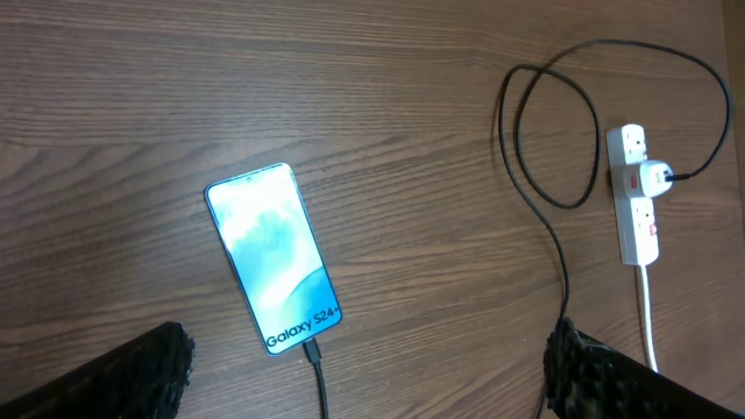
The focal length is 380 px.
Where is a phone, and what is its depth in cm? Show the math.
Position in the image: (254, 201)
Endpoints: (245, 174), (306, 340)
Apparent size = sqrt((306 - 245)**2 + (340 - 174)**2) = 177 px
Actual size ~ 15.7 cm
Depth = focal length * actual size / apparent size = 380 * 15.7 / 177 = 33.7 cm
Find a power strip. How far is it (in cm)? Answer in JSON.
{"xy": [626, 141], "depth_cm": 53.9}
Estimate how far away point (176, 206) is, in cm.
30.6
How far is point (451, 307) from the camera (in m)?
0.42
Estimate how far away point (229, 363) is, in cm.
32.0
